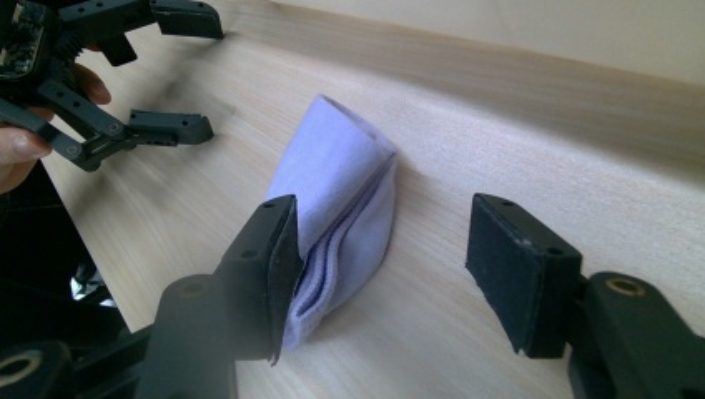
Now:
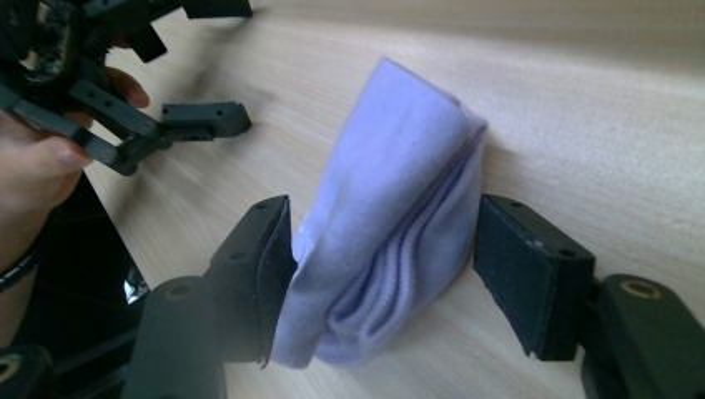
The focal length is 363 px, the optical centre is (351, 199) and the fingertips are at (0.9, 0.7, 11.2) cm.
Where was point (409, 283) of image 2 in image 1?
[333, 274]
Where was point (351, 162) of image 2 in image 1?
[292, 178]
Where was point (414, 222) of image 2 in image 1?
[339, 227]
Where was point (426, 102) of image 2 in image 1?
[350, 134]
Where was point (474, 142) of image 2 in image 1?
[387, 164]
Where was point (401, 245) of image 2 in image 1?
[328, 245]
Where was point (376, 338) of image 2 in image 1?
[304, 317]
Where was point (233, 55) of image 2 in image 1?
[204, 70]
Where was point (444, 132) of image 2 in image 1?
[363, 158]
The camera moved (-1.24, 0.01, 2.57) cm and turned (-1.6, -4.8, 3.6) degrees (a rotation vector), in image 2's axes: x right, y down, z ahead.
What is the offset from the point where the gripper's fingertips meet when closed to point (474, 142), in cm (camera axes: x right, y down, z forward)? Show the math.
Same point in image 1: (387, 164)
Lens distortion: small
Corrected for the turn = (387, 164) rotated by (1.6, 4.8, -3.6) degrees = (416, 150)
Shift in x = 416 - 474 = -58 px
Pixels from centre = 416 - 351 = 65 px
Depth = (focal length · move right - pixels from centre · move ahead) / shift = (363 · (-1.24) - 65 · 2.57) / (-58) = (-450.12 - 167.05) / (-58) = -617.17 / (-58) = 10.6 cm
Right of the camera = (x - centre x) · depth / focal length = (474 - 351) · 10.6 / 363 = 3.6 cm
Down from the camera = (y - centre y) · depth / focal length = (142 - 199) · 10.6 / 363 = -1.7 cm
From the fingertips = (right, down, depth) - fingertips = (3.6, -1.7, 10.6) - (0.9, 0.7, 11.2) = (2.7, -2.4, -0.6) cm
Would closing now pinch that exact spot? no
